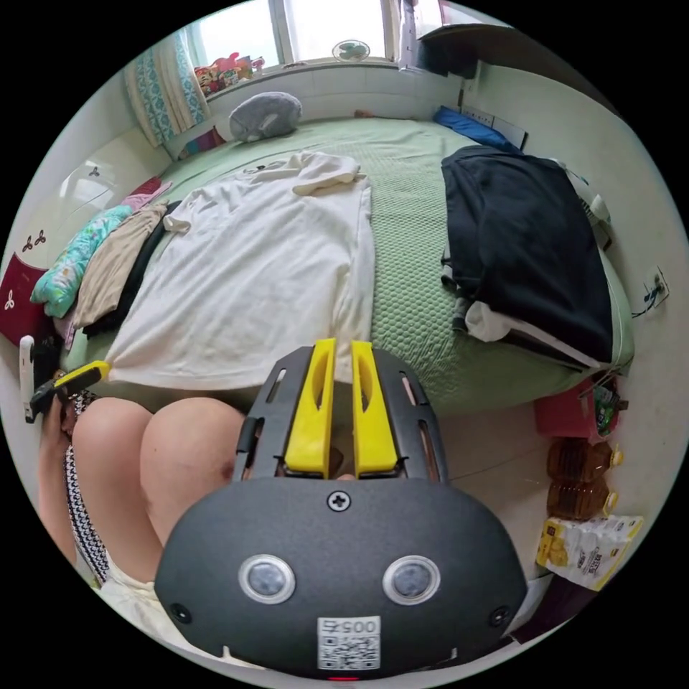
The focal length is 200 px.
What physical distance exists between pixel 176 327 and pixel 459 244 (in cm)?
36.2

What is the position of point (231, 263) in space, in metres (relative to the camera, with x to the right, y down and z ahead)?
(-0.172, -0.123, 0.254)

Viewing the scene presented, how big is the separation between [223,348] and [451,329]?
0.254 metres

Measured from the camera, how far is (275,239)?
25.5 cm

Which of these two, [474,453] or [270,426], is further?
[474,453]

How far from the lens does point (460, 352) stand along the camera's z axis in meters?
0.190

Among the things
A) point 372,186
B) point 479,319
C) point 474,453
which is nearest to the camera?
point 479,319

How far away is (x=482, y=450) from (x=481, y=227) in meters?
0.699

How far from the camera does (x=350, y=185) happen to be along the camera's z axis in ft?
0.894

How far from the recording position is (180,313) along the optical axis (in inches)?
8.84

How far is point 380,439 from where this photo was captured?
0.066 metres

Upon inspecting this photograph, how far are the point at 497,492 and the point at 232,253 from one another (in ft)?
3.303

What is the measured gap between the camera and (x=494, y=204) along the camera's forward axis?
15.3 cm

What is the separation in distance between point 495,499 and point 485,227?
84.4cm

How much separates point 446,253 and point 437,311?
8.0 centimetres

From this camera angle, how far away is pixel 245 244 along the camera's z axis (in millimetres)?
266

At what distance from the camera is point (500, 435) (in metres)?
0.544

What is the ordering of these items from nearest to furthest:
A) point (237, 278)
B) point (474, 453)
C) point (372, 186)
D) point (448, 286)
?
point (448, 286), point (237, 278), point (372, 186), point (474, 453)

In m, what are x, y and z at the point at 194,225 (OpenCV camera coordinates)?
(-0.335, -0.266, 0.314)

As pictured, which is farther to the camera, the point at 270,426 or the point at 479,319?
the point at 479,319

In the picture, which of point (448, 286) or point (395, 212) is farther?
point (395, 212)

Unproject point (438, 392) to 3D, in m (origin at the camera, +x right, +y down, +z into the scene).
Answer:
(0.100, 0.050, 0.199)

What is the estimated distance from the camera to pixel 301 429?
69 mm
